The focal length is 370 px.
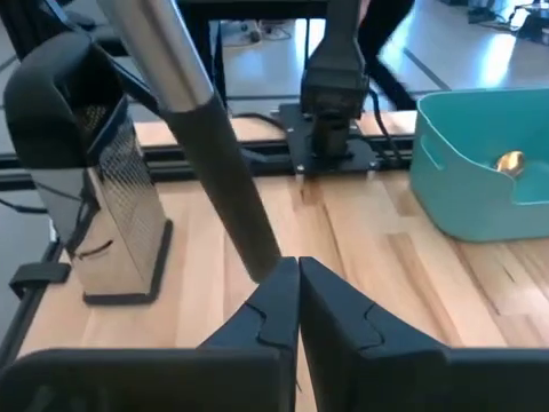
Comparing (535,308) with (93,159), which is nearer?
(93,159)

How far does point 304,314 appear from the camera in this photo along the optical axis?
89mm

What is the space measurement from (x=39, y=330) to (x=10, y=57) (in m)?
3.79

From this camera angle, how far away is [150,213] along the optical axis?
409 millimetres

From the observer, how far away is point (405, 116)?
0.70 meters

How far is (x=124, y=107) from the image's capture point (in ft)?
1.13

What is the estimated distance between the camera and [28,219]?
5.450 ft

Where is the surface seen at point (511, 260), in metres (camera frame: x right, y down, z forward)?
(0.279, 0.064, 0.440)

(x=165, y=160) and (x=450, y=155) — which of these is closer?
(x=450, y=155)

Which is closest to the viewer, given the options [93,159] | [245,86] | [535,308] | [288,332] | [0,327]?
[288,332]

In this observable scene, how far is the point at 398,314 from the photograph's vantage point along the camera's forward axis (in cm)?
38.4

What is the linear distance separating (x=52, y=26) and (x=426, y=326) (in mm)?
504

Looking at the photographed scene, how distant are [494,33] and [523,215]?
418.1 cm

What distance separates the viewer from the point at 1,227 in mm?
1617

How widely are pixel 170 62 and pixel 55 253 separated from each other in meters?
0.43

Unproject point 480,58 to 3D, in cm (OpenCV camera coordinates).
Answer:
(177.7, -126.6, 321.8)

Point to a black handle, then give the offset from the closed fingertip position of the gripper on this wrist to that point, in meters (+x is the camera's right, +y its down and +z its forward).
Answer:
(49, 101), offset (-0.161, -0.090, 0.139)

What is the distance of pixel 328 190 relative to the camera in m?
0.54
